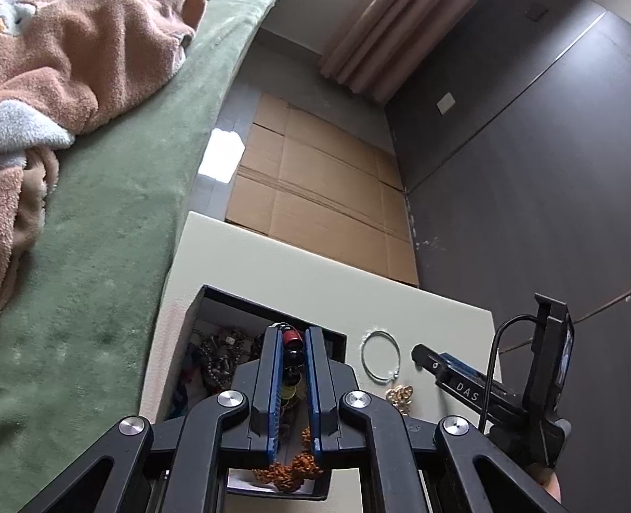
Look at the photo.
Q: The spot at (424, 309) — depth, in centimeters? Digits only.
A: 36.6
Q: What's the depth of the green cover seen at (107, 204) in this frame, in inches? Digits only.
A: 8.7
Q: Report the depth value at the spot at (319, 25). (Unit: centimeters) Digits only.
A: 130.3
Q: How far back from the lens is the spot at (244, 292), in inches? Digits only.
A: 10.2
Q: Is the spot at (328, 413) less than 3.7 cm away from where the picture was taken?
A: No
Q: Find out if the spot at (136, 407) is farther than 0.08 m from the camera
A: Yes
